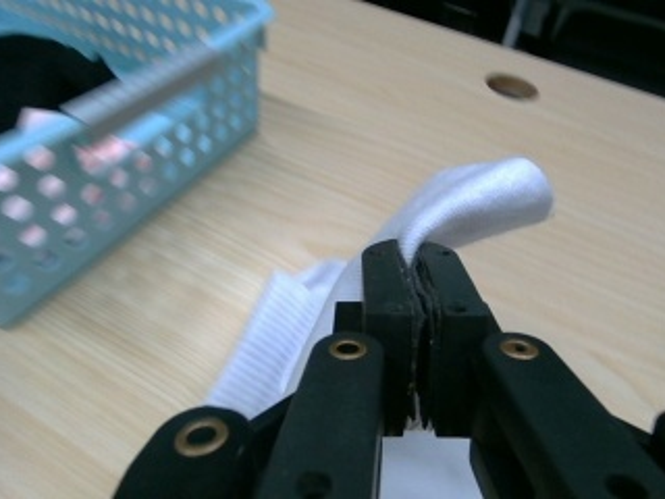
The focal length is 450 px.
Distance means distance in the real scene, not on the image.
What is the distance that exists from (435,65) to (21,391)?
39.3cm

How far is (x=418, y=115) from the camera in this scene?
1.160ft

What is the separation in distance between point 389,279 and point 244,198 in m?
0.196

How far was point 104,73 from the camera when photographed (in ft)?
1.034

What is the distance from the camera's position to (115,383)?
0.192 metres

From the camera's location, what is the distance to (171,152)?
0.800 ft

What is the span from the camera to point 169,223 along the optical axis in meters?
0.255

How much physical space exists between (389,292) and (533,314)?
0.573 ft

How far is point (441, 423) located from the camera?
78mm

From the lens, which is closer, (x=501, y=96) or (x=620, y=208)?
(x=620, y=208)

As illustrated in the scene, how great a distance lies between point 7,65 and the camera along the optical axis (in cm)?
31.3

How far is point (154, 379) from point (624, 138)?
0.387m

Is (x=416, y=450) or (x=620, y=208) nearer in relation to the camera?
(x=416, y=450)

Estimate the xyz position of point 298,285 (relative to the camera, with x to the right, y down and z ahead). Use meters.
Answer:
(-0.014, 0.016, 0.195)

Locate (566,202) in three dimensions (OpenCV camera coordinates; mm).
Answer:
(159, -32, 295)

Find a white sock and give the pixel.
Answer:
(466, 204)

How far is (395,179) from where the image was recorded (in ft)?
0.971

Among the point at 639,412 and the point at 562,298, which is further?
the point at 562,298
